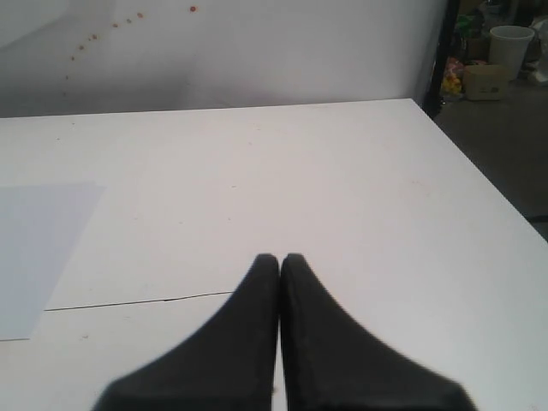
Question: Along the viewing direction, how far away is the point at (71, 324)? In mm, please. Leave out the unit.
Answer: 330

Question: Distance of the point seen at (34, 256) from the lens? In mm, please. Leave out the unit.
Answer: 395

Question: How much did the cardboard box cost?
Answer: Can't tell from the photo.

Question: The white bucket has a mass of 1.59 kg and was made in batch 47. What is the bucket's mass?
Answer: 1.59 kg

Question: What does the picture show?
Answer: Dark gripper fingers point over a mostly bare white surface with a pale grey patch on the left, and a white bucket and a cardboard box are in the background at the upper right.

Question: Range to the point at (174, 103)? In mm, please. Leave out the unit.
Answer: 742

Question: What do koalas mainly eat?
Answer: Eucalyptus leaves

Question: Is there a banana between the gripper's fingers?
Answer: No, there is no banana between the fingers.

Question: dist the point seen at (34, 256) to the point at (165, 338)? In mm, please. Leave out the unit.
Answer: 168

